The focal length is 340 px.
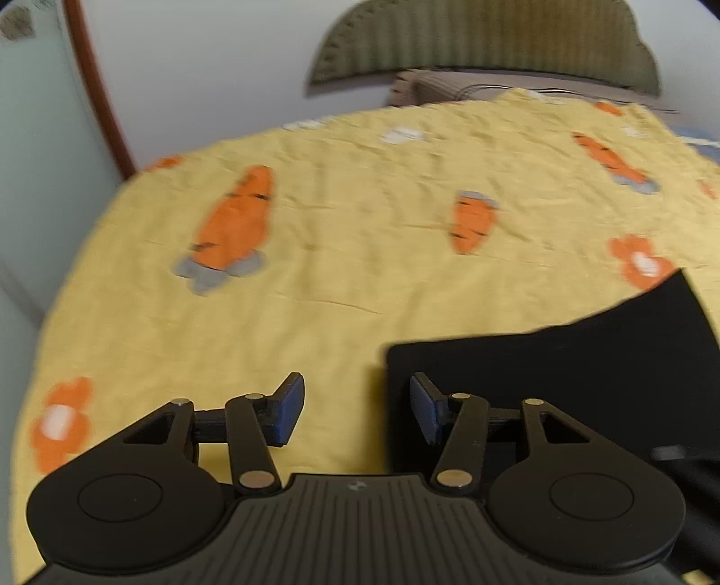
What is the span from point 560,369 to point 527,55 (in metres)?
1.482

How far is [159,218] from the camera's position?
0.394 m

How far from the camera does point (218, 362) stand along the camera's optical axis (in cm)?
23.7

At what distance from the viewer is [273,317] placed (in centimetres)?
26.2

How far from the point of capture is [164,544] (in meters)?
0.038

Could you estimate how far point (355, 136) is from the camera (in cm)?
49.6

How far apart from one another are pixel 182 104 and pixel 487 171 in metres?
1.114

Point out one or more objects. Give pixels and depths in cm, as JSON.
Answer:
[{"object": "brown pillow", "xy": [431, 86], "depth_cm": 94.6}, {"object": "black pants", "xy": [562, 374], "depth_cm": 19.0}, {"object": "padded olive headboard", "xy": [485, 45], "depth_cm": 97.7}, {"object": "yellow carrot-print bedsheet", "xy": [342, 252], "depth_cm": 30.5}]

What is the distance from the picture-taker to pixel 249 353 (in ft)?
0.789

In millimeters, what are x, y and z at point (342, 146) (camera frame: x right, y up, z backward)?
(-22, 231, -471)

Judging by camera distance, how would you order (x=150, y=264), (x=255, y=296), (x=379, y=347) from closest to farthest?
(x=379, y=347), (x=255, y=296), (x=150, y=264)

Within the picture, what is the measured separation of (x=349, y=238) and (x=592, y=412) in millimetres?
253

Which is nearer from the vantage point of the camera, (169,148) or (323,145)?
(323,145)

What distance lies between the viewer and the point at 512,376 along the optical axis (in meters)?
0.186

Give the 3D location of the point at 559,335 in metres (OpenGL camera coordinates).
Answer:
(0.144, -0.025, -0.209)

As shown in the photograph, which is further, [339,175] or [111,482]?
[339,175]

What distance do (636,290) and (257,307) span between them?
353 millimetres

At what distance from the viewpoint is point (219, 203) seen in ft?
1.297
